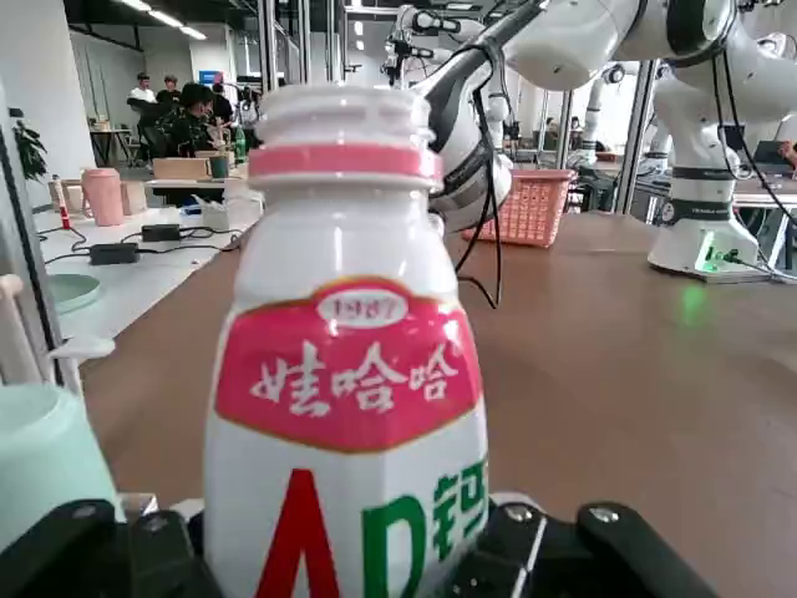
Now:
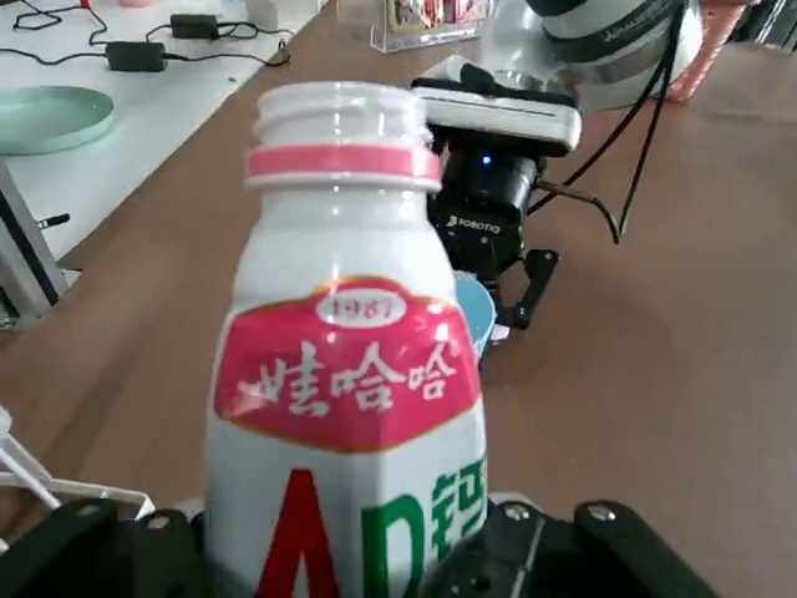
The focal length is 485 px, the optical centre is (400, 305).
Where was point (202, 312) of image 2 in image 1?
[186, 395]
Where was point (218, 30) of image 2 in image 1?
[180, 233]
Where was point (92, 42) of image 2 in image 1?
[75, 249]
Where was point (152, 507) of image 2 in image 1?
[155, 507]
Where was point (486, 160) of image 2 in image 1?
hidden
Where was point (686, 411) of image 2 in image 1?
[563, 412]
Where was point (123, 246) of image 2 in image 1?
[116, 364]
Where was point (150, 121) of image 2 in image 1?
[129, 291]
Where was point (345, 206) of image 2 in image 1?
moved
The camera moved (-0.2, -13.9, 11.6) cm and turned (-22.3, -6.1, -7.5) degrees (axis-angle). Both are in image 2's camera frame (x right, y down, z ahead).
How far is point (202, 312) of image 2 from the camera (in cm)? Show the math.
Same point in image 1: (186, 395)
Lens distortion: small
With the camera's turn undone = (186, 395) rotated by (22.3, 6.1, 7.5) degrees = (246, 179)
Shift in y = 179 − 312 = -133 px
Pixels from centre = 179 − 305 = -126 px
Depth = (focal length × move down − pixels from centre × move ahead) ÷ shift = (485 × (-13.9) − (-126) × 11.6) ÷ (-133) = (-6741.5 − (-1461.6)) ÷ (-133) = -5279.9 ÷ (-133) = 39.7 cm
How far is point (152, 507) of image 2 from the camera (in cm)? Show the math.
Same point in image 1: (155, 507)
Lens distortion: small
With the camera's turn undone = (155, 507) rotated by (22.3, 6.1, 7.5) degrees = (221, 278)
Shift in y = 278 − 507 = -229 px
Pixels from centre = 278 − 305 = -27 px
Depth = (focal length × move down − pixels from centre × move ahead) ÷ shift = (485 × (-13.9) − (-27) × 11.6) ÷ (-229) = (-6741.5 − (-313.2)) ÷ (-229) = -6428.3 ÷ (-229) = 28.1 cm
